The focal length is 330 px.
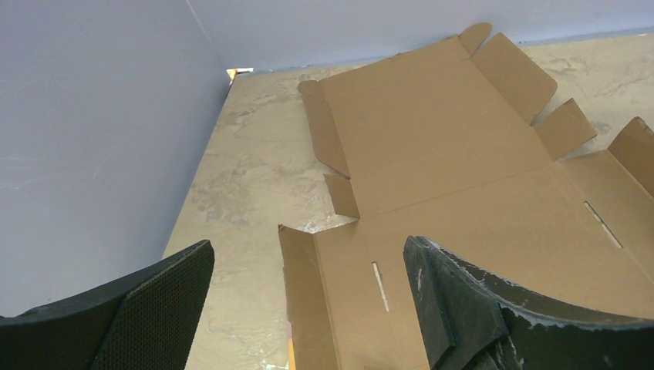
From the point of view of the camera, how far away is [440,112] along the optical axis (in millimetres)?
503

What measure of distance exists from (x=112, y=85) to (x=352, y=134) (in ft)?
1.100

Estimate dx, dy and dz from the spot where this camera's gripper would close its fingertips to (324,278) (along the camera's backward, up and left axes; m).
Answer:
(-0.247, -0.084, 0.001)

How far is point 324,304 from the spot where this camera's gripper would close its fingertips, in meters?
0.255

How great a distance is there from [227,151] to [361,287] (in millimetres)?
325

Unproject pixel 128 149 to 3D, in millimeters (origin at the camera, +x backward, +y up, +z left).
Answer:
(-451, 53, 280)

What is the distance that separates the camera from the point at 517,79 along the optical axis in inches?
18.82

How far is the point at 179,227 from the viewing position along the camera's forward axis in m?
0.489

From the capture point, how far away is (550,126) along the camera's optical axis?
427 mm

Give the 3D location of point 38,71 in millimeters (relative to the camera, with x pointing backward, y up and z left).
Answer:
(-348, 124, 312)

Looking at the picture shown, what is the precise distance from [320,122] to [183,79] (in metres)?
0.255

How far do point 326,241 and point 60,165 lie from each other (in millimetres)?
315

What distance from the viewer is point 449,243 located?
0.388 meters

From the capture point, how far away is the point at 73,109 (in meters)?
0.382

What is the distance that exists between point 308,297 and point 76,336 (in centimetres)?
32.6

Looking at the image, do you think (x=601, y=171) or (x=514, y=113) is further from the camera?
(x=514, y=113)

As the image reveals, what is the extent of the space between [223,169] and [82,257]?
222mm

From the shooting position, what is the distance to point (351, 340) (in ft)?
1.155

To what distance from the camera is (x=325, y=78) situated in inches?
23.86

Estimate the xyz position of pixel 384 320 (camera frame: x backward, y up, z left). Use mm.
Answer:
(-357, -143, -56)

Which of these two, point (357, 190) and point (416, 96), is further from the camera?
point (416, 96)

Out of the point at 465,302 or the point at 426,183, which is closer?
the point at 465,302

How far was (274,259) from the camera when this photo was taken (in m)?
0.427

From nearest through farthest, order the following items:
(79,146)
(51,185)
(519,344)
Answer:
1. (519,344)
2. (51,185)
3. (79,146)

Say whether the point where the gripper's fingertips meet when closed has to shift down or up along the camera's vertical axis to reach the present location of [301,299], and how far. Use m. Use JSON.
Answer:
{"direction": "down", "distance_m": 0.099}

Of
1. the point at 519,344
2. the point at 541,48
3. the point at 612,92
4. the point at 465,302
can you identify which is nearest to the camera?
the point at 519,344

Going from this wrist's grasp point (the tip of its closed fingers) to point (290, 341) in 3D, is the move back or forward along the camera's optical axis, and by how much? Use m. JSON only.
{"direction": "forward", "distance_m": 0.184}
